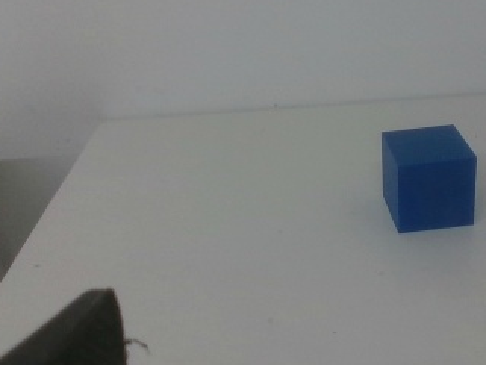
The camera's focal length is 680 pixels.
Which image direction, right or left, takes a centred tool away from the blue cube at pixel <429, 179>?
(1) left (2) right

(1)

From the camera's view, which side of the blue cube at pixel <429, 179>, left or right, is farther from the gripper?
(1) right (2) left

(1)

